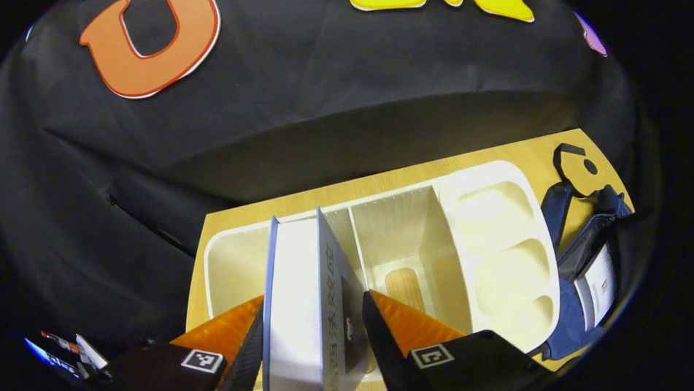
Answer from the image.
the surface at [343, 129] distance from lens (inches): 14.5
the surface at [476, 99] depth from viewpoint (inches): 13.7
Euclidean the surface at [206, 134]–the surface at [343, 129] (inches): 9.2
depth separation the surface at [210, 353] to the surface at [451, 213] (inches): 5.8
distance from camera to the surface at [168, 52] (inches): 7.6
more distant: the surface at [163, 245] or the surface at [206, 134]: surface at [163, 245]
